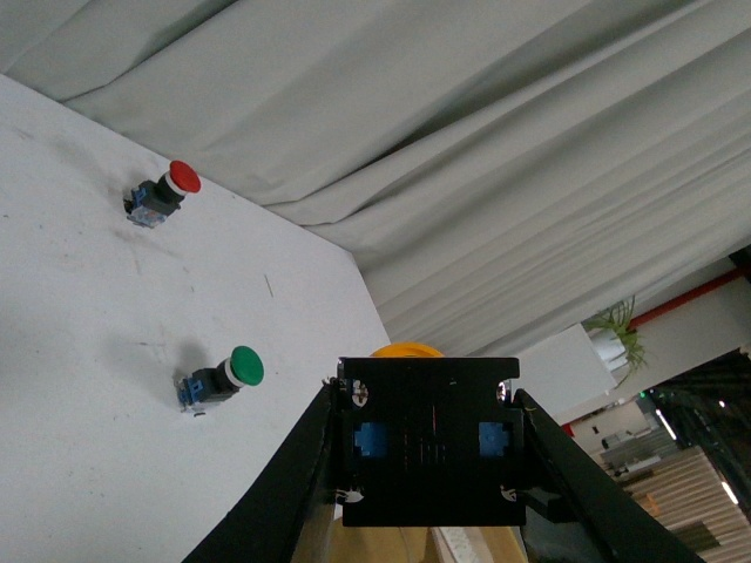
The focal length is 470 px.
Should a centred tool travel away from or towards the right side of the frame to grab the green button at (x=247, y=364)?

Away from

A crop window starts centred on the image; to bring it closer to the green button at (x=247, y=364), should it slide left or right?

Left

Scanning the photo bottom row first and moving up, which gets encountered later, the green button at (x=247, y=364) or the red-capped button at (x=183, y=175)?

The red-capped button

